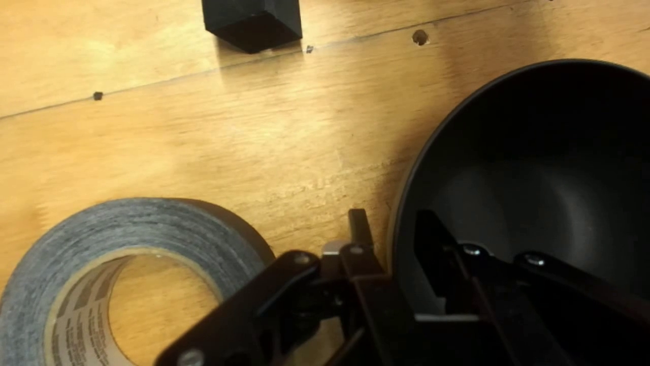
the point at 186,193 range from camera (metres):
0.219
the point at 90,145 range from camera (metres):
0.217
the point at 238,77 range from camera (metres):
0.223
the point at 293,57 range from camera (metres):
0.226
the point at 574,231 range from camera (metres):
0.225
